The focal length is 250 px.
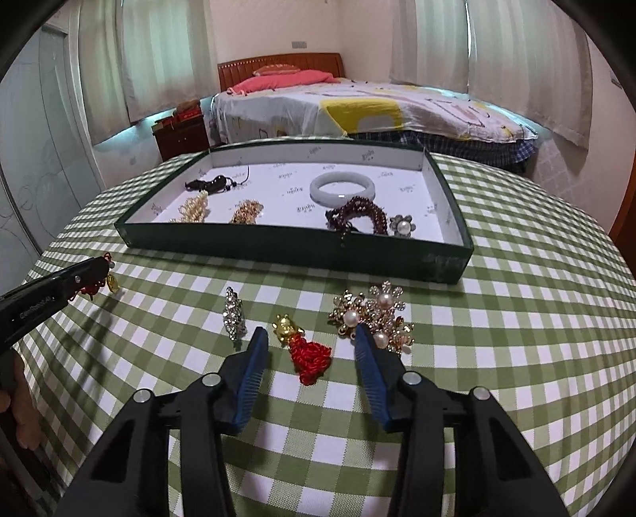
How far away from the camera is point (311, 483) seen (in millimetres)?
79

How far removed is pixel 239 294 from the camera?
0.162 meters

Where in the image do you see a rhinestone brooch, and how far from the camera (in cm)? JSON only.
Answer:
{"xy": [233, 312], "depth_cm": 14.0}

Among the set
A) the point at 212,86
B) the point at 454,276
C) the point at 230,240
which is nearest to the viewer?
the point at 454,276

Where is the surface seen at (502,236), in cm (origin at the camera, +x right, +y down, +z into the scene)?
(19.1, -3.6, 18.4)

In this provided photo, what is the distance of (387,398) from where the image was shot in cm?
6.4

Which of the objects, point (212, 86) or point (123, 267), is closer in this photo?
point (123, 267)

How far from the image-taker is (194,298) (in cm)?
16.2

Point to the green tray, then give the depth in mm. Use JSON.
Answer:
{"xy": [278, 247], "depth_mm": 164}

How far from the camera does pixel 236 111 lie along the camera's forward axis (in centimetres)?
102.9

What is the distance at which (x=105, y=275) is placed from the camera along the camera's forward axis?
14.9 cm

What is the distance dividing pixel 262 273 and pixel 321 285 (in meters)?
0.045

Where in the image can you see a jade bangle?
(342, 188)

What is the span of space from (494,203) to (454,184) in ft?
0.198

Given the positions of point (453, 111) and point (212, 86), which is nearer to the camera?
point (453, 111)

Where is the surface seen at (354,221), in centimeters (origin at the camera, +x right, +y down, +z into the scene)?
(3.9, -4.5, 20.6)

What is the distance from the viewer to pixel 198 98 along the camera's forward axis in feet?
5.346

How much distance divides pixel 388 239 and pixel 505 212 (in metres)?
0.210

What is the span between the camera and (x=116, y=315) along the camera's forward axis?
0.154 m

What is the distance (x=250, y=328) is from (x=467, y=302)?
0.468ft
